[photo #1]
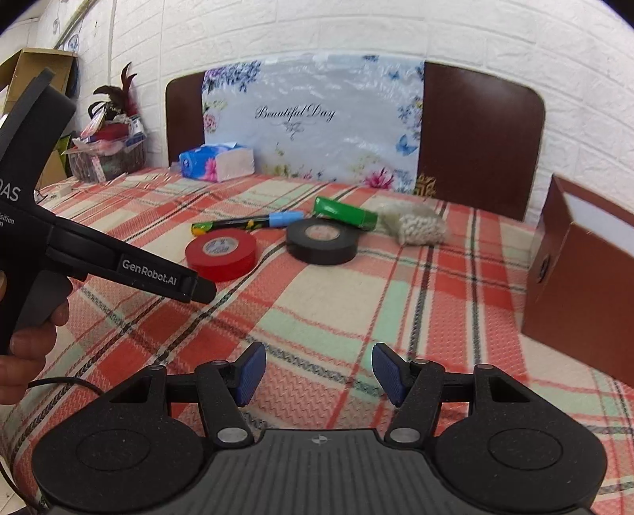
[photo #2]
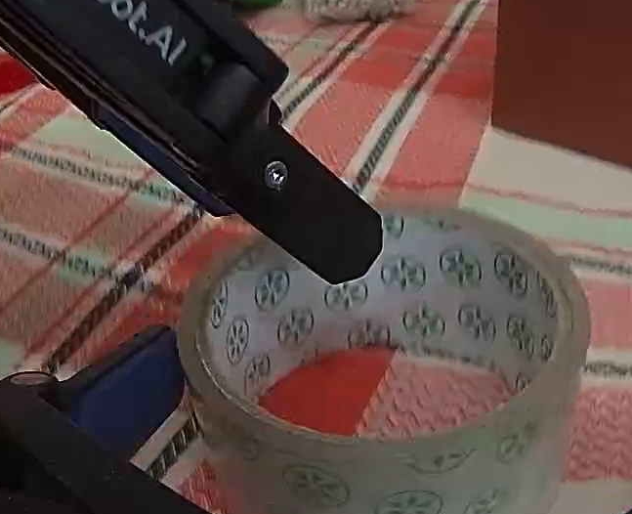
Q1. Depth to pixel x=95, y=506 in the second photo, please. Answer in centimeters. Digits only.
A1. 6.8

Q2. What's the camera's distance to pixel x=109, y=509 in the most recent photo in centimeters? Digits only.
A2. 6.8

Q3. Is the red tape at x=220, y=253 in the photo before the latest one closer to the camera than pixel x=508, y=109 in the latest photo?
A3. yes

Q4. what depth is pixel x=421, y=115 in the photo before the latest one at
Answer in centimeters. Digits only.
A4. 40.8

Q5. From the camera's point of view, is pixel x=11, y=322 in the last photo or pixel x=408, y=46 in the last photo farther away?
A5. pixel x=408, y=46 in the last photo

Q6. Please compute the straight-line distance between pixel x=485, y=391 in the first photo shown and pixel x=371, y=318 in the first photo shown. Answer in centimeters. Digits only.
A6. 16.6

